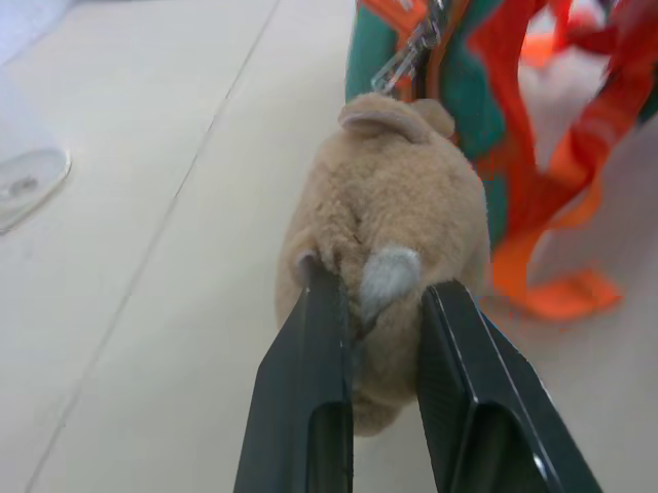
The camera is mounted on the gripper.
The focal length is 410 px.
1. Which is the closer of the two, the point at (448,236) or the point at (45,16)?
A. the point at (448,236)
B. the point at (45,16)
A
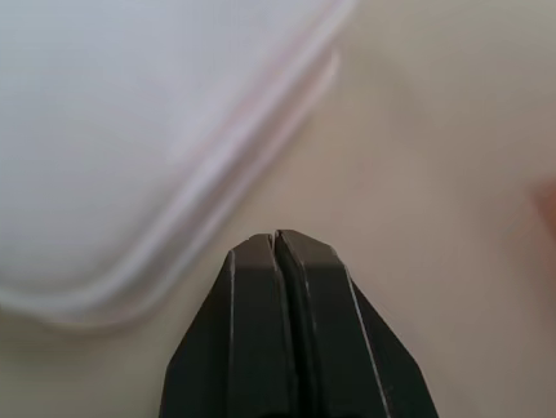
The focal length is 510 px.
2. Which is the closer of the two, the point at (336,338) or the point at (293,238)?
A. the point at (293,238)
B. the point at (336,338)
B
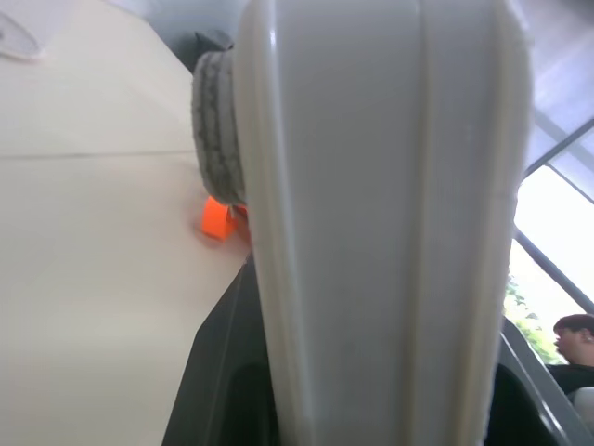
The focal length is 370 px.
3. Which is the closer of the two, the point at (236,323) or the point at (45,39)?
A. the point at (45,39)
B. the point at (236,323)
B
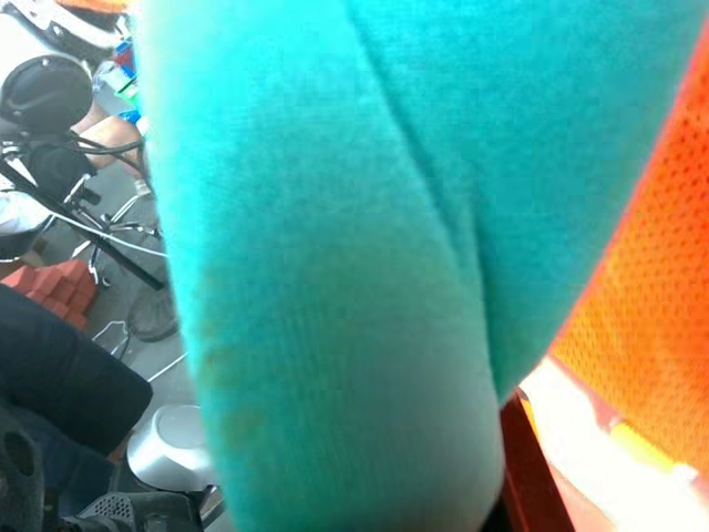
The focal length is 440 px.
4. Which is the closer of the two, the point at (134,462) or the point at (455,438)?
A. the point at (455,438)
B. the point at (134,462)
A
